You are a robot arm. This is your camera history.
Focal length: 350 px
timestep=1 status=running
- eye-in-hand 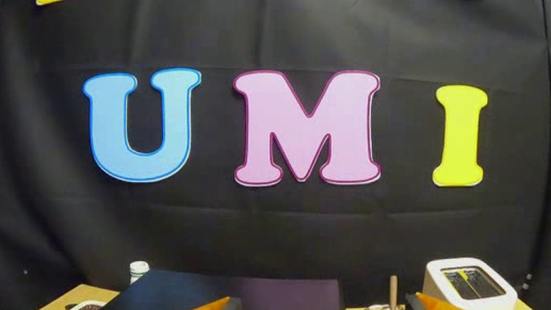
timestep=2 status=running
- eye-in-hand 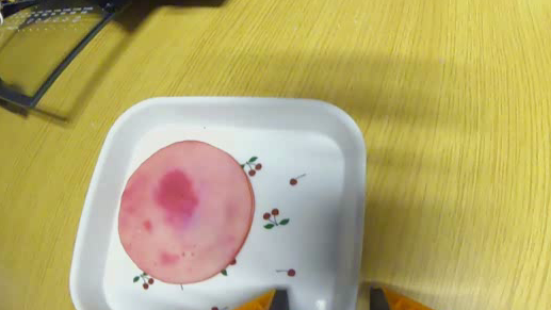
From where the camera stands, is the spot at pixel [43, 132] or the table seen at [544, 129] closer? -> The table seen at [544, 129].
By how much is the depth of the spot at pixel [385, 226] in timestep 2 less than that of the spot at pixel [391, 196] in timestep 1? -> 68.9 cm.
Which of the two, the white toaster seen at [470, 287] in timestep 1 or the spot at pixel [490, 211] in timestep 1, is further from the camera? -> The spot at pixel [490, 211] in timestep 1.
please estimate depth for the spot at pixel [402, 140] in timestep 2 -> 18.7 cm.
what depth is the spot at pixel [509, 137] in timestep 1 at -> 86.4 cm.
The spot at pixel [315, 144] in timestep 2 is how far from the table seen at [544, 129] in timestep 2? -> 14.5 cm.
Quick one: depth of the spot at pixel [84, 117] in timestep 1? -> 87.5 cm.
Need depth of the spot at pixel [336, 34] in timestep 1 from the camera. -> 86.5 cm.
